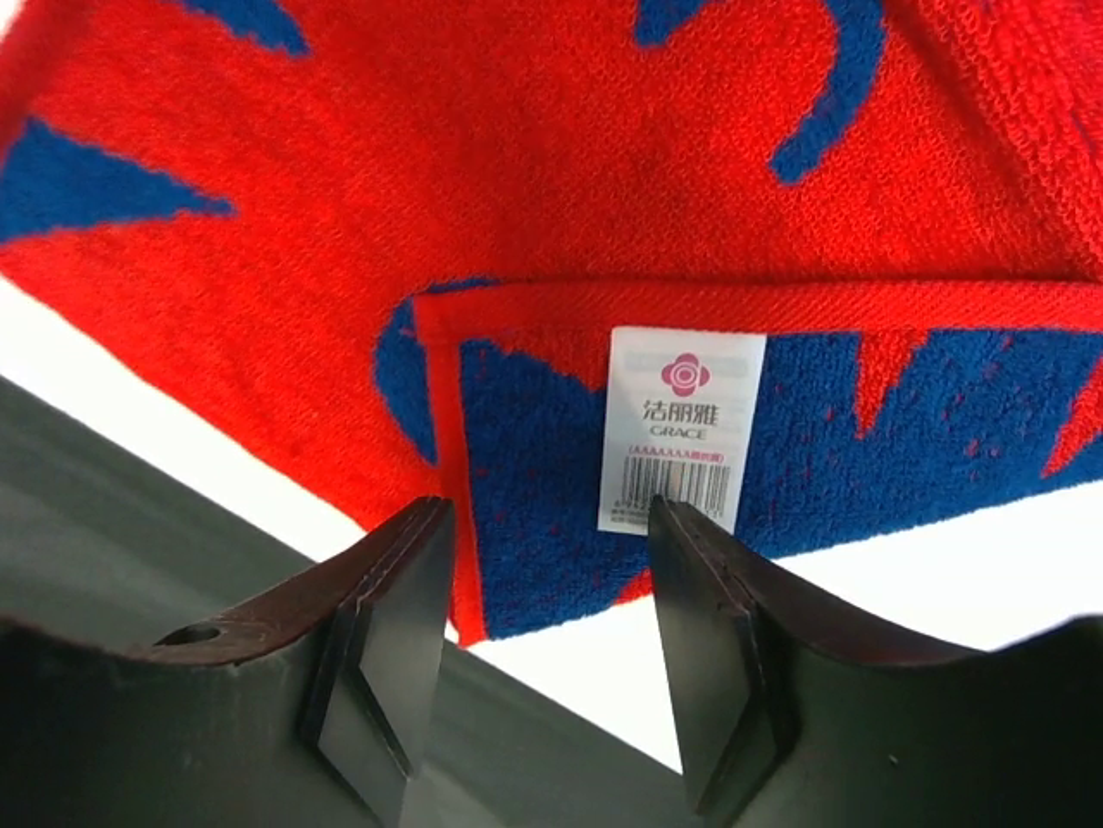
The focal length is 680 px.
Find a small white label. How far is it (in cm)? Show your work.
Pixel: (683, 387)
Edges: (605, 427), (749, 438)
Apparent size = √((749 - 605)² + (438 - 427)²) = 144 px
True size ≈ 3.1 cm
Distance from the camera = focal length × true size / apparent size = 680 × 3.1 / 144 = 14.6 cm
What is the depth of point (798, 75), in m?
0.11
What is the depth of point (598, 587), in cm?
16.6
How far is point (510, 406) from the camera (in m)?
0.15
